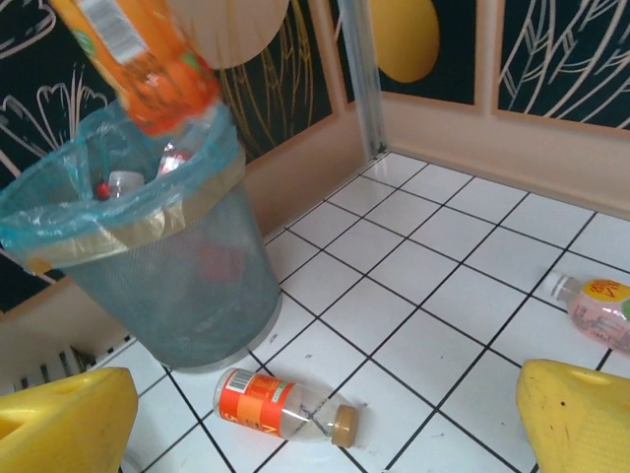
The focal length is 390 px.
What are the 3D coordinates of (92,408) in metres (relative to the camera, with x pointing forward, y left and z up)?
(0.078, 0.045, -0.034)

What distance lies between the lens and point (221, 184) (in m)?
0.396

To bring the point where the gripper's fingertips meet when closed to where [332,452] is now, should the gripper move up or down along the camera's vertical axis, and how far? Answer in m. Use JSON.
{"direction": "down", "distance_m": 0.193}

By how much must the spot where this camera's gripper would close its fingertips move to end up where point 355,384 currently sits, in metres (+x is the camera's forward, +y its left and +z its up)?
(0.372, -0.047, -0.138)

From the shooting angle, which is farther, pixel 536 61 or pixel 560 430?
pixel 536 61

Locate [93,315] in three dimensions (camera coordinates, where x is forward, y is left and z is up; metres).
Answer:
(0.636, 0.365, -0.124)

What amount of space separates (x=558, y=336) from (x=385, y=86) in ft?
1.885

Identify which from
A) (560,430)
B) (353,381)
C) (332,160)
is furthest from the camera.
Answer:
(332,160)

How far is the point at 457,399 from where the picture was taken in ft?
1.391

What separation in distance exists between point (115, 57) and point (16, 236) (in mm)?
211

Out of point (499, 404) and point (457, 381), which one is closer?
point (499, 404)

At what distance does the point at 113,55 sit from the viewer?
0.721ft

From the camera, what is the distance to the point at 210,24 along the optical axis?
1.927 ft

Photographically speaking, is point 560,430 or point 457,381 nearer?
point 560,430

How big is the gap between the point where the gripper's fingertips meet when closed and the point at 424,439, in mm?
371

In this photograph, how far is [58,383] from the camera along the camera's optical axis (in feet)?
0.268

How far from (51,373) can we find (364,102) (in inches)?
29.74

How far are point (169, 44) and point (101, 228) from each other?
17.3cm

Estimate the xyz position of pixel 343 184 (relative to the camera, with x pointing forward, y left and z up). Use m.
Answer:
(0.792, -0.058, 0.113)

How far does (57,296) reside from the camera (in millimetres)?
588

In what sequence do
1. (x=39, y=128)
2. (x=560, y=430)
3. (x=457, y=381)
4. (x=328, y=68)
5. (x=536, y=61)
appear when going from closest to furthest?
(x=560, y=430), (x=457, y=381), (x=39, y=128), (x=536, y=61), (x=328, y=68)

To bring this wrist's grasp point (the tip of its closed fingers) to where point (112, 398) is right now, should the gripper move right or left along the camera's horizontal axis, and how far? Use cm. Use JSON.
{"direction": "left", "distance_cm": 4.7}

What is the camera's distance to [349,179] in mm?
802

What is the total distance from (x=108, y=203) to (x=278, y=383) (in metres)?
0.252

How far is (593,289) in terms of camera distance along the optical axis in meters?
0.412

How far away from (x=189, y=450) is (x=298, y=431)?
0.478 feet

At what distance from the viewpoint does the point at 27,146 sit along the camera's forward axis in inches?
19.58
